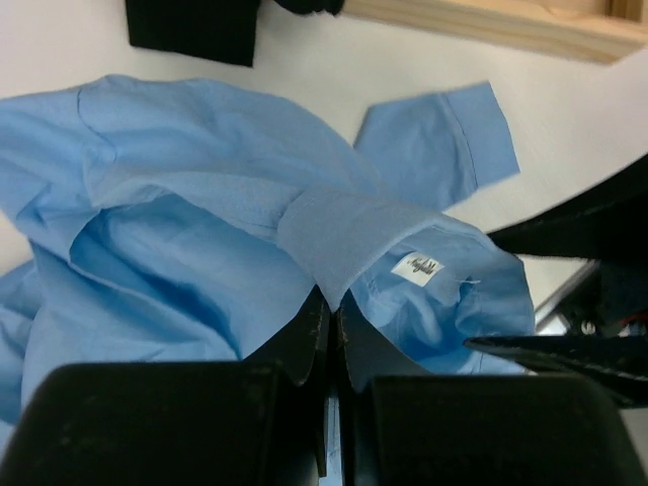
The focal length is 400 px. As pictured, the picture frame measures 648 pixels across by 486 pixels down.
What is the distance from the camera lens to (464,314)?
0.805 feet

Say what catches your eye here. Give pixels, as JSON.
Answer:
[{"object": "white neck label", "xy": [415, 268]}]

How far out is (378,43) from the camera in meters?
0.408

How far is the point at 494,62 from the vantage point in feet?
1.402

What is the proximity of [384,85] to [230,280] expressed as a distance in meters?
0.272

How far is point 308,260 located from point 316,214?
0.028 m

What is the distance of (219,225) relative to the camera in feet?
0.831

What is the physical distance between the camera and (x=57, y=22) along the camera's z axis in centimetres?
36.3

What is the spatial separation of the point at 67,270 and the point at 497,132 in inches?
16.40

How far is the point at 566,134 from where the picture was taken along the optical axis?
44.0 cm

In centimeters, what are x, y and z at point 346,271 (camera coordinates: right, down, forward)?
(0.6, 0.9, 12.7)

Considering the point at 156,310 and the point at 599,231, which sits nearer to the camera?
the point at 599,231

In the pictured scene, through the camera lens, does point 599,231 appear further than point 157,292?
No

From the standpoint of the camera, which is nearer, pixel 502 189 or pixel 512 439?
pixel 512 439

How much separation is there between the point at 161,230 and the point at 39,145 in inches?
3.26

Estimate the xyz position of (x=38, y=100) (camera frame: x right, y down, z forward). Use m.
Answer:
(-0.167, -0.082, 0.225)

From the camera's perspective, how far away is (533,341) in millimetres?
191

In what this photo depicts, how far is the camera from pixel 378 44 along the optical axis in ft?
1.339
